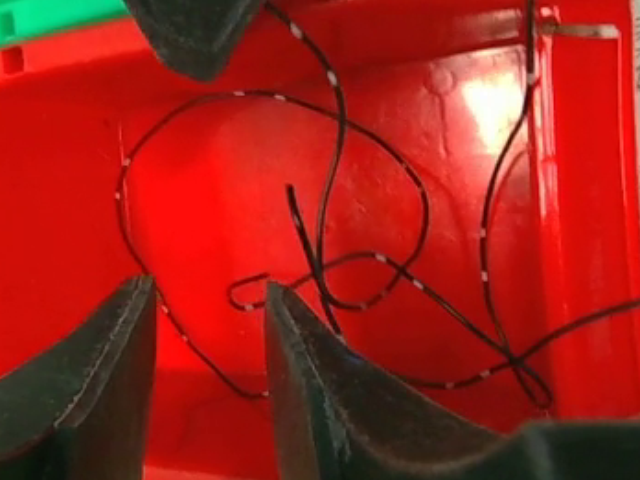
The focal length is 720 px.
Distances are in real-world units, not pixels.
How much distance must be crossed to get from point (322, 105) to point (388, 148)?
2.5cm

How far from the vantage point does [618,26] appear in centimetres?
17.0

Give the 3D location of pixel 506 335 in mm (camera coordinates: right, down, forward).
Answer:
(53, 27, 218)

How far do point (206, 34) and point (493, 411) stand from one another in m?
0.139

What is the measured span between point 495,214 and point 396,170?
0.032 metres

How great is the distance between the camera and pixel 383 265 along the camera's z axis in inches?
9.07

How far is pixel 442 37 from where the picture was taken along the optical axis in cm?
17.7

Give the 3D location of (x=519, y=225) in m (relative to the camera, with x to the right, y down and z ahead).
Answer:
(0.056, -0.004, 0.214)

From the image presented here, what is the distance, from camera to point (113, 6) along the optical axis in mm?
167

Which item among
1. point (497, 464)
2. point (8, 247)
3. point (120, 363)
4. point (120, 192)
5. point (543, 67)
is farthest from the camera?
point (120, 192)

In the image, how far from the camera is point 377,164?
0.227 meters

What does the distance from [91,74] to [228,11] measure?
0.220 ft

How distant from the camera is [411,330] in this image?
22.9 cm

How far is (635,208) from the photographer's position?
0.582 feet

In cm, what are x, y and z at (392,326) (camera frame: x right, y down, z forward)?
(2.2, 2.7, 23.1)

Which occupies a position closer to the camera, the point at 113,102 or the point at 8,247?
the point at 8,247

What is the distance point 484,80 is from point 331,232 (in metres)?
0.065

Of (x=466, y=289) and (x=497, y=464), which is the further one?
(x=466, y=289)

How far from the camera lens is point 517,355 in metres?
0.218

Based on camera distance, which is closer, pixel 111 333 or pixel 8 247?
pixel 111 333

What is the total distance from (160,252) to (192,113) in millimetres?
52

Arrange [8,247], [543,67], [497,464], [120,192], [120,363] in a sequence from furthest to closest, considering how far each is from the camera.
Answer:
[120,192]
[8,247]
[543,67]
[120,363]
[497,464]

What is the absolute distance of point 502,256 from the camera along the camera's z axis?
0.217 meters
